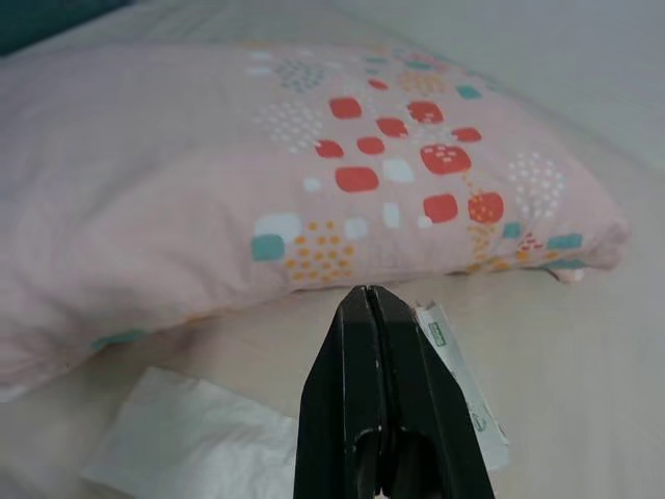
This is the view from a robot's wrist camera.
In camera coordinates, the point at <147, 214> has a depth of 11.3 inches.
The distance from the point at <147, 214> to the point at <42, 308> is 3.4 inches.
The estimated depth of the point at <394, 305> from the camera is 3.6 inches.
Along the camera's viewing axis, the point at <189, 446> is 12.1 inches out.
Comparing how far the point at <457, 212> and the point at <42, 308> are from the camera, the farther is the point at <457, 212>.
